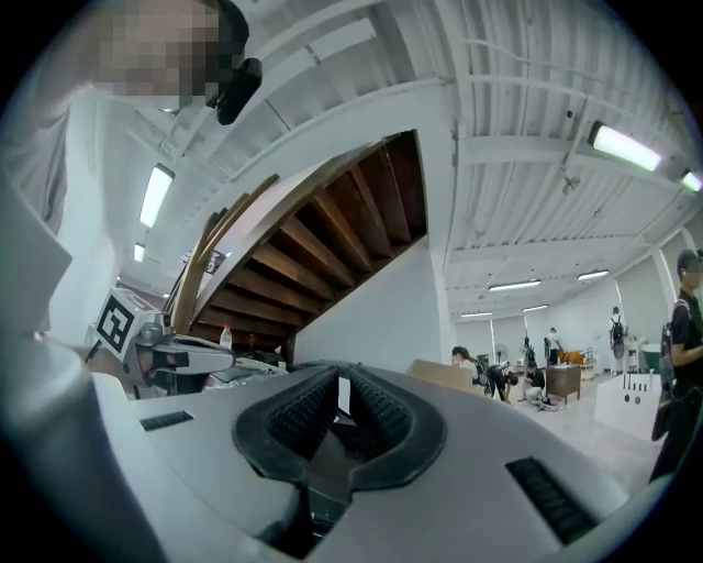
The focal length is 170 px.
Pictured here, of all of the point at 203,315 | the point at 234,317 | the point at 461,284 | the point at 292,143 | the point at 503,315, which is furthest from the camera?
the point at 503,315

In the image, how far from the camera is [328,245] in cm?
142.0

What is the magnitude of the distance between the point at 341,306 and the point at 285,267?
2.989ft

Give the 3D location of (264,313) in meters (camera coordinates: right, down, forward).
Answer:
(-0.843, 0.311, 1.524)

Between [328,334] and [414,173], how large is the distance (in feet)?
6.121

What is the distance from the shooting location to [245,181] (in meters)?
1.037

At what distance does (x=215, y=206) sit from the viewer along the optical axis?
1.236m

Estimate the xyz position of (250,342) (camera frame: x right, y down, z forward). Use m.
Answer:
(-1.000, 0.610, 1.492)

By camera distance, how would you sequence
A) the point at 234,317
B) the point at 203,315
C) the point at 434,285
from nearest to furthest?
the point at 203,315
the point at 234,317
the point at 434,285

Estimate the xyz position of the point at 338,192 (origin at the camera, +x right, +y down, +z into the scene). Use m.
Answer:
(-0.072, -0.610, 1.049)

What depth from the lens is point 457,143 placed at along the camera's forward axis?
71.3 cm

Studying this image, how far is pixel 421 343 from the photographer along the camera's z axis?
5.157 ft

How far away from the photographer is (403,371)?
5.042ft

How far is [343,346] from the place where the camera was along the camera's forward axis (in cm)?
183.3

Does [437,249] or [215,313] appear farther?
[437,249]

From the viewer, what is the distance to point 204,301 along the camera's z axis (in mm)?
1017

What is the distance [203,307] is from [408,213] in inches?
79.60

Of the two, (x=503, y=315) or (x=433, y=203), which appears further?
(x=503, y=315)

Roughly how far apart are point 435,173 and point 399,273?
1.108 m

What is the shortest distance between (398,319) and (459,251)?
147.1 cm

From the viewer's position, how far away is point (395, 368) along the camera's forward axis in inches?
61.76

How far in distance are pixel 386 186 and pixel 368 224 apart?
1.125 feet

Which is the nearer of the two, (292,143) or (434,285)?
(292,143)
